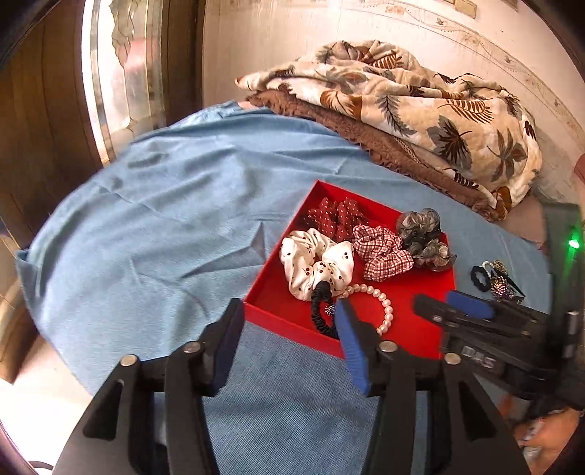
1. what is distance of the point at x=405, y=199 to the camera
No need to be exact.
The photo places the point at x=405, y=199 at a depth of 420 millimetres.
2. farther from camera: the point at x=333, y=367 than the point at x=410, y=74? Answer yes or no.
No.
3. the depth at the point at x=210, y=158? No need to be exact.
Relative to the camera, the point at x=210, y=158 sits at a depth of 391 millimetres.
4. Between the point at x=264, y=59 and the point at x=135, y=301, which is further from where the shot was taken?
Ranking the point at x=135, y=301 and the point at x=264, y=59 by depth, the farther comes out as the point at x=264, y=59.
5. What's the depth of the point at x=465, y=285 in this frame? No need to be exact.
The distance from the camera to the point at x=465, y=285 comes out to 286 millimetres.
